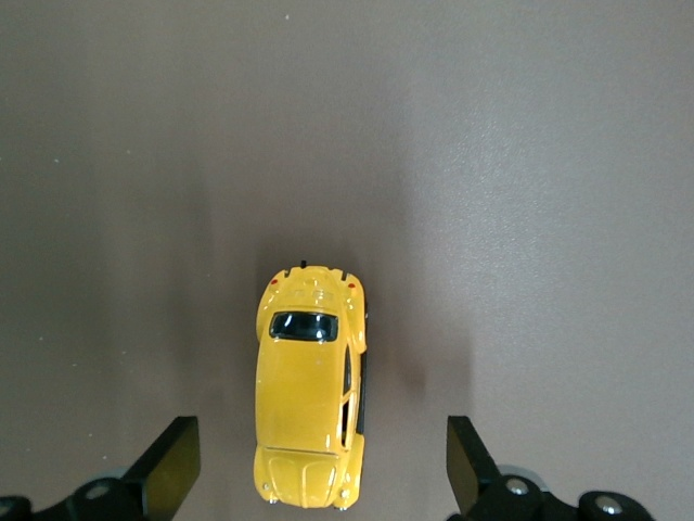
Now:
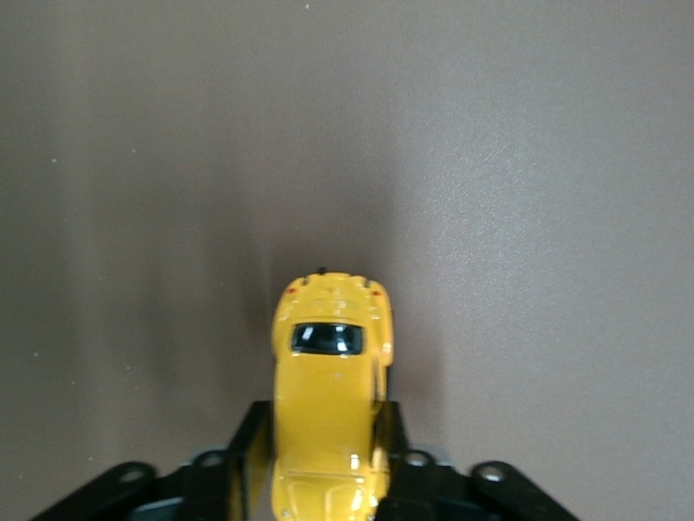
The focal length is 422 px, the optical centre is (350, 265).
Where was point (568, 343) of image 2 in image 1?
[536, 334]
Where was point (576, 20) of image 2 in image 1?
[544, 26]
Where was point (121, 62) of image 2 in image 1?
[118, 68]
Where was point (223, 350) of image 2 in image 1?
[213, 337]
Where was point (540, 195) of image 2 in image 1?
[510, 194]
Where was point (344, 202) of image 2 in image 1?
[325, 199]
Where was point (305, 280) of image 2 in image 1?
[287, 272]
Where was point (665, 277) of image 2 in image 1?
[628, 272]
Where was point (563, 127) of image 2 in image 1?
[532, 128]
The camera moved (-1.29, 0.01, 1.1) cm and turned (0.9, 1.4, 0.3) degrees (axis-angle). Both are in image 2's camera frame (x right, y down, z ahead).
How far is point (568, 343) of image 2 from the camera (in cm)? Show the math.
In image 1: (536, 334)
Lens distortion: small
Without the rotation = (536, 334) rotated by (-0.9, -1.4, -0.3) degrees = (525, 339)
Shift in x = 525 - 568 = -43 px
Pixels from centre = 525 - 350 = 175 px
Depth = (focal length * move right - pixels from centre * move ahead) / shift = (422 * (-1.29) - 175 * 1.1) / (-43) = (-544.38 - 192.5) / (-43) = -736.88 / (-43) = 17.1 cm
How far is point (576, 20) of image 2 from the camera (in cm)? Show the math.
In image 1: (544, 26)
Lens distortion: small
Without the rotation = (544, 26) rotated by (-0.9, -1.4, -0.3) degrees = (529, 36)
Shift in x = 529 - 576 = -47 px
Pixels from centre = 529 - 350 = 179 px
Depth = (focal length * move right - pixels from centre * move ahead) / shift = (422 * (-1.29) - 179 * 1.1) / (-47) = (-544.38 - 196.9) / (-47) = -741.28 / (-47) = 15.8 cm
